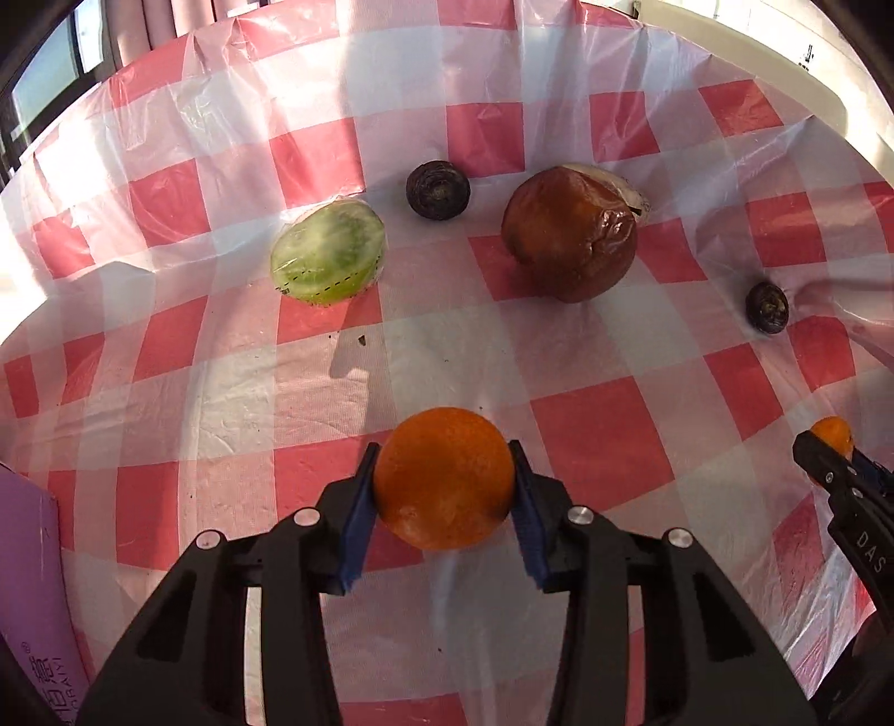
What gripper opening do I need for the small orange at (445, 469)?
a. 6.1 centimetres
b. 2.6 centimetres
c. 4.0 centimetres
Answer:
c
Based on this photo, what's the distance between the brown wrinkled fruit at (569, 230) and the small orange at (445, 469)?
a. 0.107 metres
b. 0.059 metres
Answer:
a
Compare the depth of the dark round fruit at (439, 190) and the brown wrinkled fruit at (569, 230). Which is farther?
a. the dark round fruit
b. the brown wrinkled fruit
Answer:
a
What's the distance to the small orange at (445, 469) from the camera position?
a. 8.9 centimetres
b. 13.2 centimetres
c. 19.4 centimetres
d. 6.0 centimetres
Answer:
a
